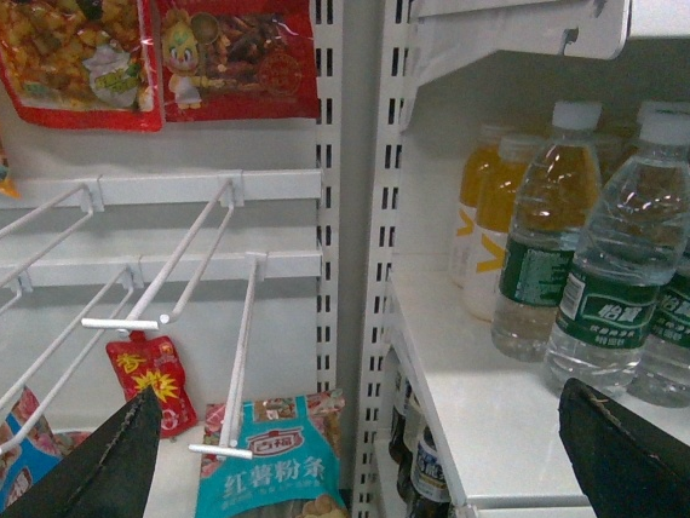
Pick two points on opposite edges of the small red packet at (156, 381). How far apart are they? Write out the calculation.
Real span ≈ 8.7 cm
Endpoints: (124, 395), (184, 371)
Span in the image = √((184 - 124)² + (395 - 371)²) = 65 px
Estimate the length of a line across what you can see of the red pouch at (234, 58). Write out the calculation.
Real span ≈ 13.6 cm
Endpoints: (164, 60), (314, 57)
Span in the image = √((314 - 164)² + (60 - 57)²) = 150 px
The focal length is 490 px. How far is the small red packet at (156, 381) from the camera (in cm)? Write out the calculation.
Distance from the camera = focal length · real span / span in the image = 490 · 8.7 / 65 = 65.6 cm
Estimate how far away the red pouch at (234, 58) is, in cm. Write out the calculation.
Distance from the camera = focal length · real span / span in the image = 490 · 13.6 / 150 = 44.4 cm
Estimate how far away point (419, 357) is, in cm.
45.7
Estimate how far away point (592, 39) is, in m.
0.183
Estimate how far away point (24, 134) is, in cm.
49.6
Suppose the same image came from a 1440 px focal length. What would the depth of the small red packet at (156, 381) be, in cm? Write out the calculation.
Distance from the camera = focal length · real span / span in the image = 1440 · 8.7 / 65 = 192.7 cm
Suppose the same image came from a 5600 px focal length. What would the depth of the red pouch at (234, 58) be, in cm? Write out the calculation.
Distance from the camera = focal length · real span / span in the image = 5600 · 13.6 / 150 = 507.7 cm
